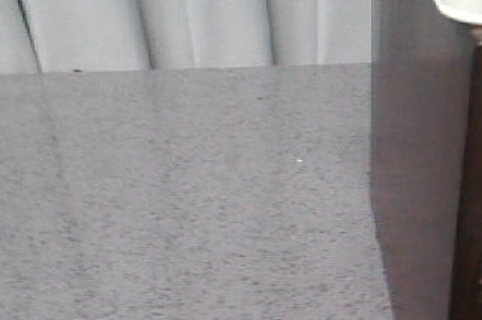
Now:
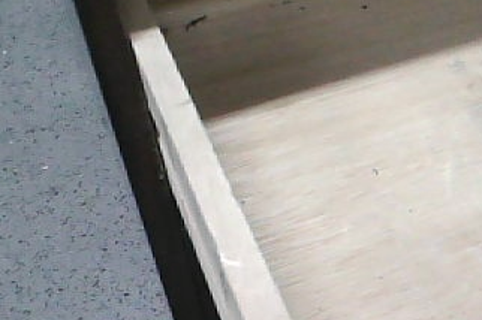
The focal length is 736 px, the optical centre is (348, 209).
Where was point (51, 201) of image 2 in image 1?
[320, 296]
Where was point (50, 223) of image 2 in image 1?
[315, 316]
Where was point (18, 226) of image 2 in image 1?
[287, 312]
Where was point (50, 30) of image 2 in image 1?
[340, 149]
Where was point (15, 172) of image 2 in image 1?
[292, 264]
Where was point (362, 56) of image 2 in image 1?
out of view
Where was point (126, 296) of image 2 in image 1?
out of view
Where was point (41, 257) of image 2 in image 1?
out of view
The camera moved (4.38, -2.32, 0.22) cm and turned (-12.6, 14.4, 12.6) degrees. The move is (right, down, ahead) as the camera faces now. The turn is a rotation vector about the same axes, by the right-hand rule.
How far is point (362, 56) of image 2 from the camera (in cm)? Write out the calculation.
Same point in image 1: out of view, so can't triangulate
Depth ≈ 30.3 cm
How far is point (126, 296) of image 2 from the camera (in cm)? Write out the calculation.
Same point in image 1: out of view, so can't triangulate
Depth ≈ 37.2 cm
